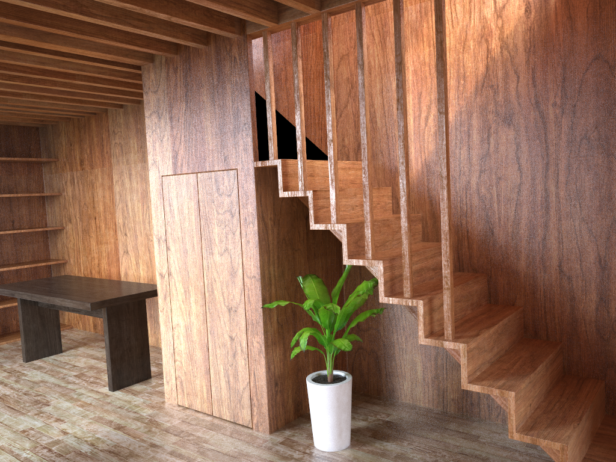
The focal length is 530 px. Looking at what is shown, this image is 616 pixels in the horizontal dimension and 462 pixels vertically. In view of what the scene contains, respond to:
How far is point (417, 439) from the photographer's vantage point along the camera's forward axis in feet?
9.78

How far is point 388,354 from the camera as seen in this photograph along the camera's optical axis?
3.56 m

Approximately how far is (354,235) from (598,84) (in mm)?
1436

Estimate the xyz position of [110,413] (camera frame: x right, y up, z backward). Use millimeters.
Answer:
(-1376, -1197, -3558)

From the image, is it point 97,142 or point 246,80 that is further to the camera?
point 97,142

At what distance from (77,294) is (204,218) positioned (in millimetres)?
1476

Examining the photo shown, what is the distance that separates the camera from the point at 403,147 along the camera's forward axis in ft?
8.11

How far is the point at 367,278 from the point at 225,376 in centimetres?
112

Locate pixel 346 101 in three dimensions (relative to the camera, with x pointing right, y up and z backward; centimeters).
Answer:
(20, 89, -358)

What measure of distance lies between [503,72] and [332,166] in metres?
1.12

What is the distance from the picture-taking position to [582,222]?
2769 mm

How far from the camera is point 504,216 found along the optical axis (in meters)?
3.01

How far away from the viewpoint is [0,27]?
2.75 metres

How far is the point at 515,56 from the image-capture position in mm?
2897

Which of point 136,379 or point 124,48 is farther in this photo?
point 136,379

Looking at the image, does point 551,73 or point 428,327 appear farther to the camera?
point 551,73

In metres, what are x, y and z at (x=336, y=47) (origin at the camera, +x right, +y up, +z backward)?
(0.13, 1.26, -3.59)

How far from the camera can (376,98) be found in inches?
135

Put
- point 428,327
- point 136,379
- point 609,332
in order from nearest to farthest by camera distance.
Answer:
point 428,327
point 609,332
point 136,379

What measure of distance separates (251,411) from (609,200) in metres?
2.30

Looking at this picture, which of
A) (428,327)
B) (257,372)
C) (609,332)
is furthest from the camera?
(257,372)

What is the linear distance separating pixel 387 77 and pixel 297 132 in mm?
887

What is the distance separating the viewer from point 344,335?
289 centimetres
